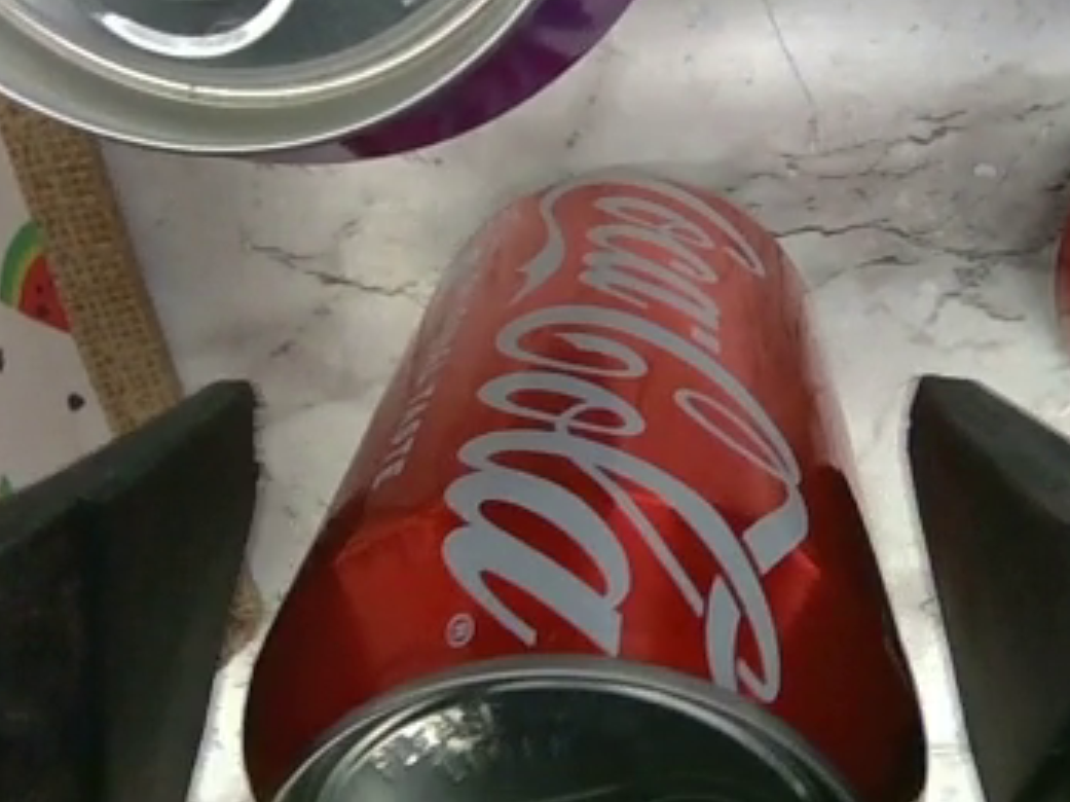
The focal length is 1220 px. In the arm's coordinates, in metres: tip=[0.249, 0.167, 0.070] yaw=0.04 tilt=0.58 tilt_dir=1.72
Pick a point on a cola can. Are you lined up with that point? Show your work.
Cola can: pixel (584, 723)
Going straight down, the gripper lands at: (585, 401)
Offset right in the image ≈ 0.006 m
Offset up in the image ≈ 0.001 m
Image right, in the arm's axes = (cos(yaw), sin(yaw)) = (cos(0.04), sin(0.04)) = (0.999, 0.040)
Image up, in the arm's axes = (-sin(yaw), cos(yaw)) = (-0.040, 0.999)
Move = offset right · image right + offset up · image up = 0.006 · (0.999, 0.040) + 0.001 · (-0.040, 0.999) = (0.006, 0.001) m
New position = tip + move = (0.249, 0.167) + (0.006, 0.001) = (0.255, 0.168) m
Length of the move = √(0.006² + 0.001²) = 0.006 m
Lined up (within 0.02 m)? 0.006 < 0.02, so yes
